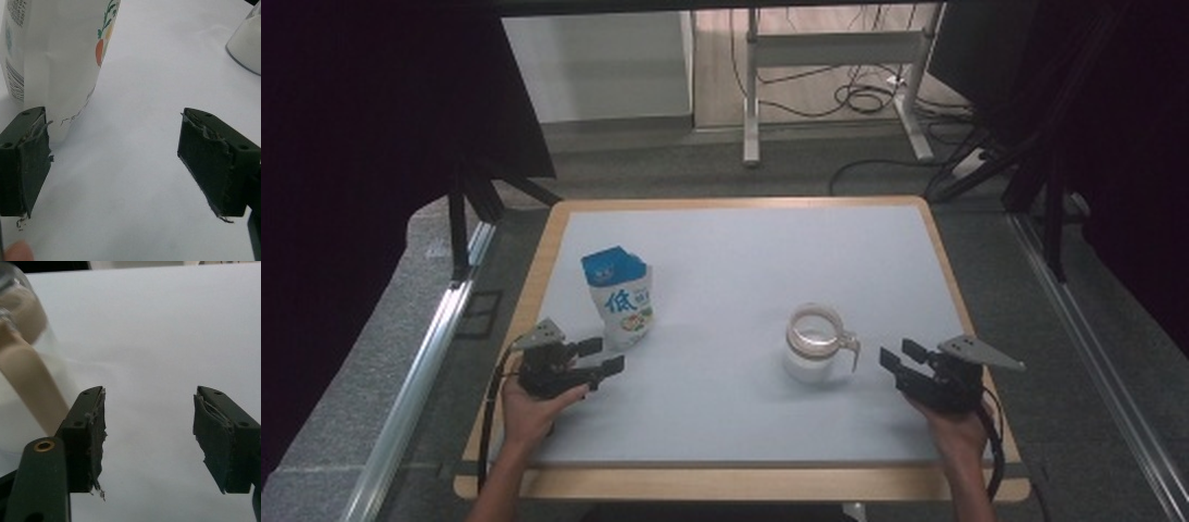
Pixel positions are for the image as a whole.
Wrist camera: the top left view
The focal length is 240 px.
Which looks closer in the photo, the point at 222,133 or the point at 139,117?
the point at 222,133

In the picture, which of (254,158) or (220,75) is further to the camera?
(220,75)

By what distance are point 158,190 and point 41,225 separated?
0.071 m

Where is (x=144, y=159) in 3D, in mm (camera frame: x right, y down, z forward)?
(8, 19, 159)

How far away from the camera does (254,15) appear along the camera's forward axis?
29.7 cm

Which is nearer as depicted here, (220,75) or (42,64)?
(42,64)

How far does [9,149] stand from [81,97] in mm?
64

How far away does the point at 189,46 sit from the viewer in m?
0.300

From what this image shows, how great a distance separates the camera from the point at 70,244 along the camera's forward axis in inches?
4.28

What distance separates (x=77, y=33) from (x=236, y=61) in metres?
0.275

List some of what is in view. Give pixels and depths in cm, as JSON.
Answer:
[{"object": "pouch", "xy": [53, 49], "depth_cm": 9.6}]

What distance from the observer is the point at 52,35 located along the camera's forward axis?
91 millimetres

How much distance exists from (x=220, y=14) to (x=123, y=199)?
403mm

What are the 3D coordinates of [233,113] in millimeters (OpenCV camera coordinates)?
(95, -16, 236)

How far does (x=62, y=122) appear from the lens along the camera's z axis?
0.396 feet

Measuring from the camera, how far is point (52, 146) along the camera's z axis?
13.8cm

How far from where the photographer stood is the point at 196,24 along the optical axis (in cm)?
35.6

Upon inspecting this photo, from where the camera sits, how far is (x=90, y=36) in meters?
0.102
